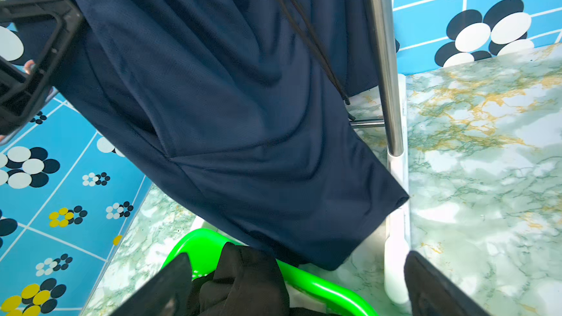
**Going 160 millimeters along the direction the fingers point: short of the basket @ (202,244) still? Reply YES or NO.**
YES

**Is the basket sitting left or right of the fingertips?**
left

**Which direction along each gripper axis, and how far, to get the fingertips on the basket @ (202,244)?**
left 164 millimeters; down 245 millimeters; forward 210 millimeters

